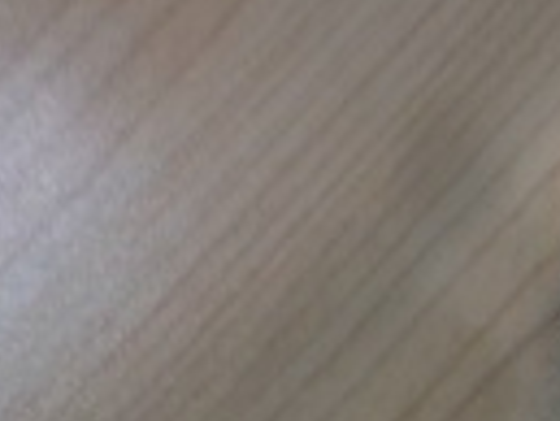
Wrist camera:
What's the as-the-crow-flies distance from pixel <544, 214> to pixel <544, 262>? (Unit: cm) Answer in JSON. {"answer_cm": 0.6}
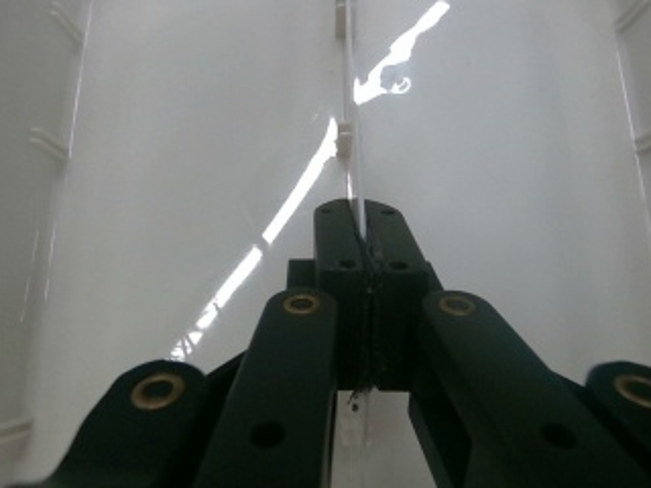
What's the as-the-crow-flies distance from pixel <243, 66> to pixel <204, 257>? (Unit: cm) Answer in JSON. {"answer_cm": 8.8}
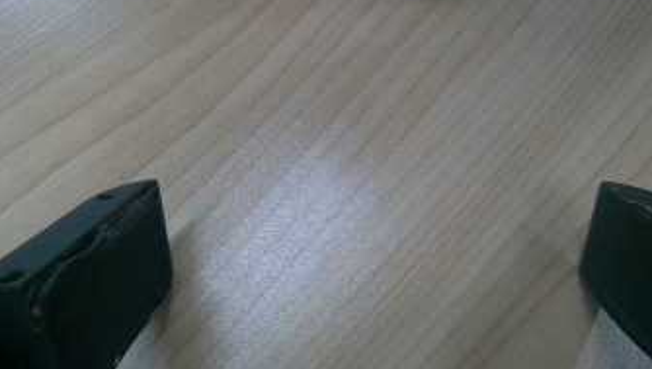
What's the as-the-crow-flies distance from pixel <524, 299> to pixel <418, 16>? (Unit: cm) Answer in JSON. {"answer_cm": 8.8}
